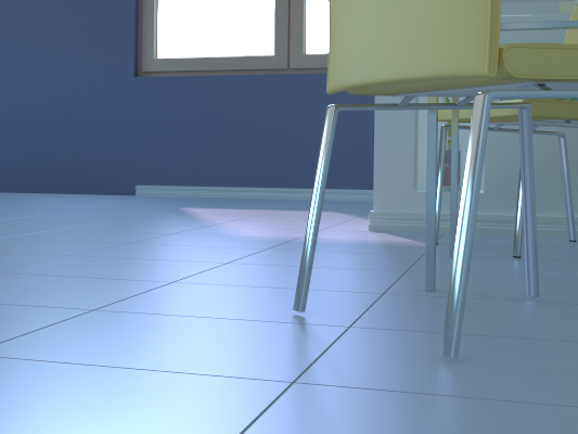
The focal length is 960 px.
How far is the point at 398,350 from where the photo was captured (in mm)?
1195

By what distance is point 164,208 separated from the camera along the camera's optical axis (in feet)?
14.1

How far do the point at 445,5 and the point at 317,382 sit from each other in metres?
0.49

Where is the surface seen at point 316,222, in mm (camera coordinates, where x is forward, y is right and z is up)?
(1437, 39, -9)

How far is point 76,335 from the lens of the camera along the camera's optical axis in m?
1.23

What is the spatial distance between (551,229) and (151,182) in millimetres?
3100

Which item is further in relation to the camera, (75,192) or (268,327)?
(75,192)

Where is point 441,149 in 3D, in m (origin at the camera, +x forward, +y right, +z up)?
(2.68, 0.41, 0.19)

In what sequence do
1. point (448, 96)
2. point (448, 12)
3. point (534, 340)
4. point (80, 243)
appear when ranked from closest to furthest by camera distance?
point (448, 12), point (534, 340), point (448, 96), point (80, 243)

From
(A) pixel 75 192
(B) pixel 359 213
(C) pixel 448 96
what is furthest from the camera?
(A) pixel 75 192

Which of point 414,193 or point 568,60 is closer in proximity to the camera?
point 568,60

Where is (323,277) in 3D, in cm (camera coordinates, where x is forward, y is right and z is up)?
(191, 7, -12)

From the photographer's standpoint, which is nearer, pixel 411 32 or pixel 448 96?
pixel 411 32

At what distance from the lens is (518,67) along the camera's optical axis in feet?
3.81

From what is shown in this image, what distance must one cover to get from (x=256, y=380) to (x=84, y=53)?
501 cm

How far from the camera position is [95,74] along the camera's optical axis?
226 inches

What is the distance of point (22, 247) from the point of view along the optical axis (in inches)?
93.8

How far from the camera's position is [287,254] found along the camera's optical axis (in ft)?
7.70

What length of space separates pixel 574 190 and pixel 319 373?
217 cm

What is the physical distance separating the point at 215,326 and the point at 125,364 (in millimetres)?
272

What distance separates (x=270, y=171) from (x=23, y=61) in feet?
5.68

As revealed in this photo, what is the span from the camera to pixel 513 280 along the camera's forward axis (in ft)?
6.32

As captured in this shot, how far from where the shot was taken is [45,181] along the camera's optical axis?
585cm
